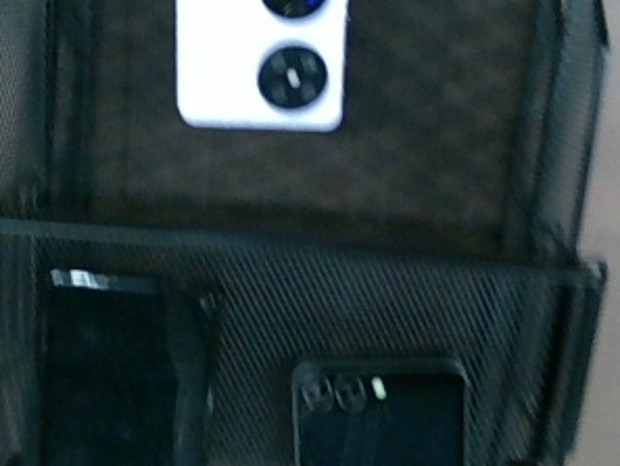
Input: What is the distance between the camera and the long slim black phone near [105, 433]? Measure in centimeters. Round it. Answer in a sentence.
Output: In this image, the depth of the long slim black phone near [105, 433] is roughly 44 cm.
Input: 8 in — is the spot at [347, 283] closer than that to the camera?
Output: no
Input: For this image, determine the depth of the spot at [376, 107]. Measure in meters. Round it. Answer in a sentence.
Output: The distance between the lens and the spot at [376, 107] is 0.44 m.
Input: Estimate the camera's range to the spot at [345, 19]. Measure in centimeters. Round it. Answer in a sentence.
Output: In this image, the depth of the spot at [345, 19] is roughly 43 cm.
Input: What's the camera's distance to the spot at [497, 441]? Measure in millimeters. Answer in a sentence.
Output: The camera is separated from the spot at [497, 441] by 457 mm.
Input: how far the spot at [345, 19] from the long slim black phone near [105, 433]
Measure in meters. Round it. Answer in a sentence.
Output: Measured in 3D, the distance from the spot at [345, 19] to the long slim black phone near [105, 433] is 0.26 m.
